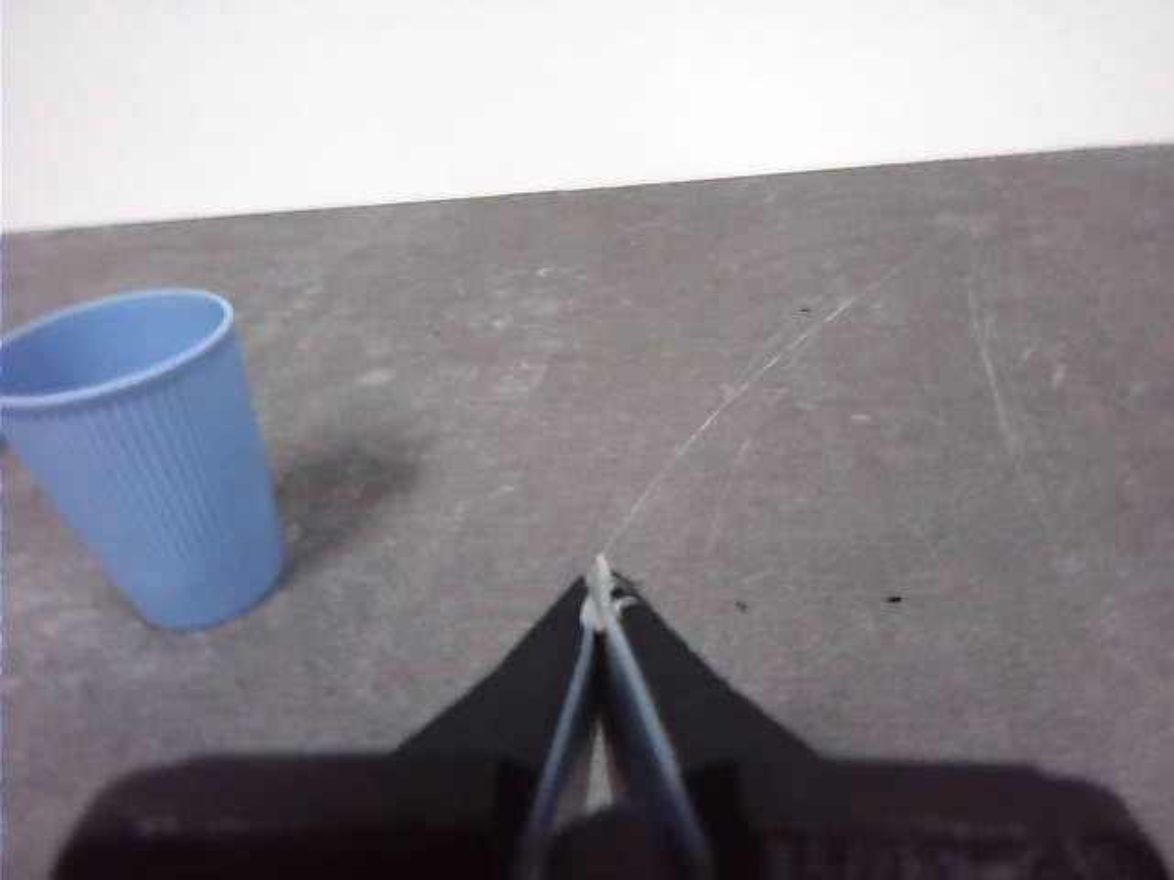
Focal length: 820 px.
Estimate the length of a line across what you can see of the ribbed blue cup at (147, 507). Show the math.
Actual span ≈ 12.4 cm
Endpoints: (101, 299), (175, 628)
Span in pixels = √((175 - 101)² + (628 - 299)²) = 337 px
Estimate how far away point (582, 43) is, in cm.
65.4
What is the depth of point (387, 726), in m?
0.26
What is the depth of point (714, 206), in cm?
65.2
